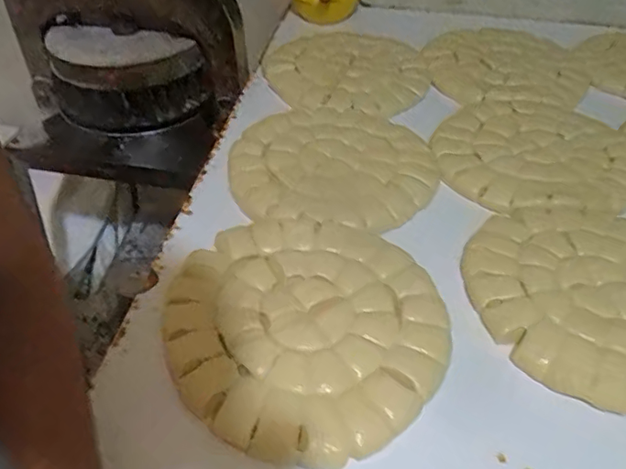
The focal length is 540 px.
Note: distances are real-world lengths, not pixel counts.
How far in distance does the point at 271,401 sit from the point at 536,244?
0.411 m

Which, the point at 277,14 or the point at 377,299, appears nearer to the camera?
the point at 377,299

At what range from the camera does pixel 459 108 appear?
98.5cm

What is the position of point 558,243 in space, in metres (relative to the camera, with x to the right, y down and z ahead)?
(0.329, 0.012, 0.718)

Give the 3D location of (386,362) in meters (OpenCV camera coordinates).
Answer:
(0.081, 0.141, 0.591)

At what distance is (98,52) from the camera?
3.195ft

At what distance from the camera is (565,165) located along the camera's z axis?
2.785ft

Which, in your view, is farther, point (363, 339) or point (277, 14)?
point (277, 14)

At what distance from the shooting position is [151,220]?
4.735 ft

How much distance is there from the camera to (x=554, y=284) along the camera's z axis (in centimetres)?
66.7

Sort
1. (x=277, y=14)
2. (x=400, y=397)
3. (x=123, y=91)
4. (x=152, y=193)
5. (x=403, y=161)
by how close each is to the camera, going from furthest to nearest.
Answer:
(x=152, y=193) → (x=277, y=14) → (x=123, y=91) → (x=403, y=161) → (x=400, y=397)

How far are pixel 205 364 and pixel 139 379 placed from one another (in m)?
0.079

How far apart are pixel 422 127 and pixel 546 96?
288 mm

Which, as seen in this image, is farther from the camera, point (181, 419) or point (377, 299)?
point (377, 299)

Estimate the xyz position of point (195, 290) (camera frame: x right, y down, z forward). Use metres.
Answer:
(-0.145, 0.070, 0.663)

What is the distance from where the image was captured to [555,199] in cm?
78.3

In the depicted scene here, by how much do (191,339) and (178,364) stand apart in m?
0.030

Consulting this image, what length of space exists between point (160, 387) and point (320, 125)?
51.8 centimetres

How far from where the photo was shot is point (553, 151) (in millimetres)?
887

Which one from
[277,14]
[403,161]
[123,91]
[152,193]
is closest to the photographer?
[403,161]

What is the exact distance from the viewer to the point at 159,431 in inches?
22.34

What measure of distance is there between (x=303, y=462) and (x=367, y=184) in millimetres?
419

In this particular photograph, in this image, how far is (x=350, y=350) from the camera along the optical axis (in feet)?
1.964
